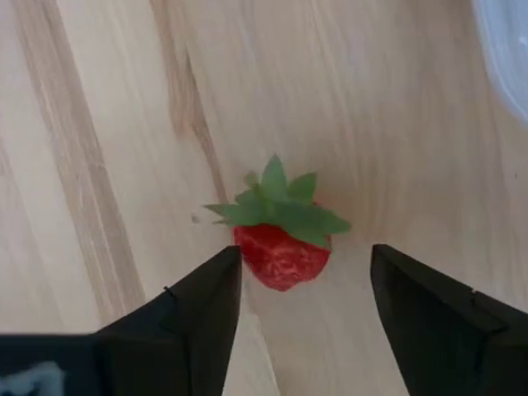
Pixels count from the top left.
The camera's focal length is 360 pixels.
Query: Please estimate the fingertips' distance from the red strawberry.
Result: 8 mm.
